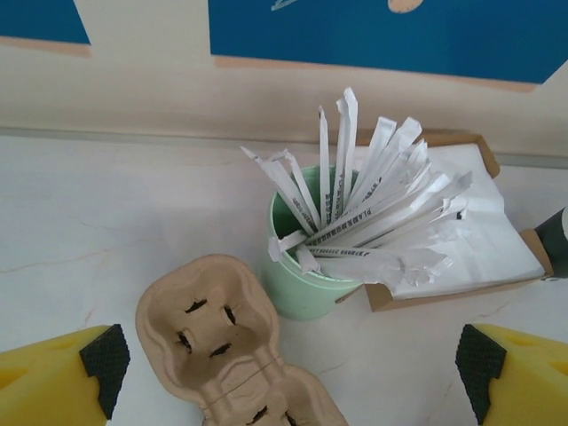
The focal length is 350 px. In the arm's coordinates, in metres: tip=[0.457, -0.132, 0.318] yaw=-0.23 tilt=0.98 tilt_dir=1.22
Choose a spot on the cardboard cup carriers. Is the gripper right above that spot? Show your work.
Cardboard cup carriers: pixel (213, 333)
Going straight down, the gripper lands at: (246, 387)
Error right in the image ≈ -0.030 m
Error up in the image ≈ 0.046 m
Image right, in the arm's axes = (cos(yaw), sin(yaw)) = (cos(-0.23), sin(-0.23)) = (0.974, -0.228)
Image up, in the arm's axes = (-sin(yaw), cos(yaw)) = (0.228, 0.974)
Move = error right × image right + error up × image up = -0.030 × (0.974, -0.228) + 0.046 × (0.228, 0.974) = (-0.019, 0.052) m
Target = tip + move = (0.457, -0.132) + (-0.019, 0.052) = (0.438, -0.080) m
Length of the move = √((-0.019)² + 0.052²) = 0.055 m
Lined up (within 0.02 m)? 0.055 ≥ 0.02, so no
